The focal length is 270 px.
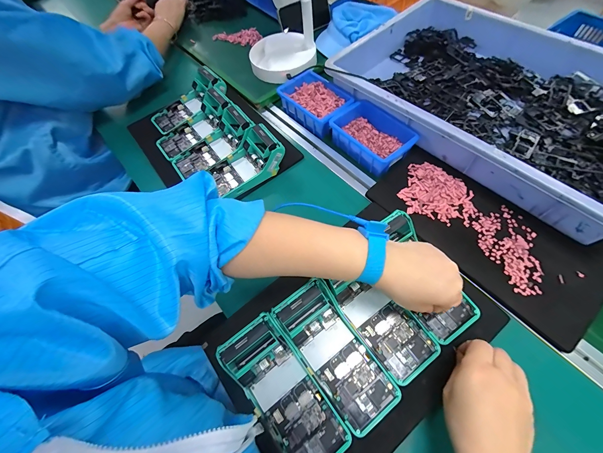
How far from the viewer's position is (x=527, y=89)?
52.0 centimetres

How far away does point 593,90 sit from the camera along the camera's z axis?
48.4cm

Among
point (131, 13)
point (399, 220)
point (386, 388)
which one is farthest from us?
point (131, 13)

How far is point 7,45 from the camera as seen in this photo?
402 millimetres

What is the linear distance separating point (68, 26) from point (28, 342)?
53.9 cm

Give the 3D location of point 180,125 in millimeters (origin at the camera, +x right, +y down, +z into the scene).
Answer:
(-253, -211, 557)

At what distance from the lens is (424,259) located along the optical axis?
28.7cm

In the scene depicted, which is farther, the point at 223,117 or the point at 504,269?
the point at 223,117

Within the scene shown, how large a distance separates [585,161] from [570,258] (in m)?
0.176

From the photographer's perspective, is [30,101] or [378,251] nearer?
[378,251]

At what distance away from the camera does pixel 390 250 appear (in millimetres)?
285

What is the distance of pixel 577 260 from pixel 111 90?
870 millimetres

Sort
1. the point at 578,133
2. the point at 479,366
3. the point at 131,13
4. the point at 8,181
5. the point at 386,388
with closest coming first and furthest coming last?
the point at 479,366 < the point at 386,388 < the point at 578,133 < the point at 8,181 < the point at 131,13

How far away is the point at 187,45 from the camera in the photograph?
2.304ft

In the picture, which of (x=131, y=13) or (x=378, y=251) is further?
(x=131, y=13)

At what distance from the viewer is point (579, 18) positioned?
45.66 inches

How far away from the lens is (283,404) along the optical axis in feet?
1.048

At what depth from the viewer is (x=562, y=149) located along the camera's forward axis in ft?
1.483

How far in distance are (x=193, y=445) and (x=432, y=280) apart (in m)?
0.251

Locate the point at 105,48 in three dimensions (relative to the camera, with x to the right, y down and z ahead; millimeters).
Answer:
(-361, -328, 488)

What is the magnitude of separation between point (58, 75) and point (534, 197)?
0.805 meters

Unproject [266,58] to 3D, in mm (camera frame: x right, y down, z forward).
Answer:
(-84, -402, 638)

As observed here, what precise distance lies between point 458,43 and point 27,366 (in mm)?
835
